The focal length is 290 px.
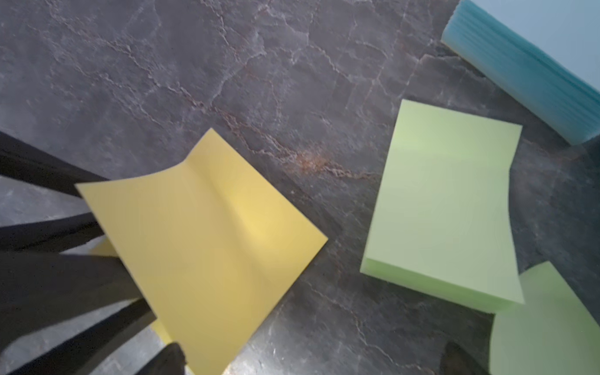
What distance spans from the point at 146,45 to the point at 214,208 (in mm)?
99

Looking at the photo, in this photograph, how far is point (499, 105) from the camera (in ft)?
0.45

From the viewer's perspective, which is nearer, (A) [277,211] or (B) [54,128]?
(A) [277,211]

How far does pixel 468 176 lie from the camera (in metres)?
0.12

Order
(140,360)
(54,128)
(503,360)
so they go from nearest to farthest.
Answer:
(503,360) → (140,360) → (54,128)

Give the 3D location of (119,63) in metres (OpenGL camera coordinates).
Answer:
(-0.102, 0.065, -0.170)

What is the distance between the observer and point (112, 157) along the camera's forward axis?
0.16 meters

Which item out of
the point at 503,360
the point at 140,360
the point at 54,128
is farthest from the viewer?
the point at 54,128

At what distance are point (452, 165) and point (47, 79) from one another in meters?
0.23

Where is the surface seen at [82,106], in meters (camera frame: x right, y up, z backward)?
(-0.123, 0.042, -0.170)

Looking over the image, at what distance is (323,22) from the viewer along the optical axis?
0.16 meters

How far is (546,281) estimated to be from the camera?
0.12m

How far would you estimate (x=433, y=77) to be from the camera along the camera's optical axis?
0.468 feet

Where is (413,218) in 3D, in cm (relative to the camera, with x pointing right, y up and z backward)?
(4.4, -1.1, -11.0)

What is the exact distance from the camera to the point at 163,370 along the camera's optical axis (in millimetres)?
83

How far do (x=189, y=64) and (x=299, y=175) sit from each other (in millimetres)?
85

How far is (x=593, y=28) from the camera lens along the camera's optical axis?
0.403 feet

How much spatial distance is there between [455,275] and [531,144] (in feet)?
0.26

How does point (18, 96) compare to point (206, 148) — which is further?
point (18, 96)

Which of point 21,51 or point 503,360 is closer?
point 503,360

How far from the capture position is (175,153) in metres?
0.16

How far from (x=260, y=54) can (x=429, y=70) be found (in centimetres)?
8.7

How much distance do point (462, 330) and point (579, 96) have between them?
10.1 centimetres
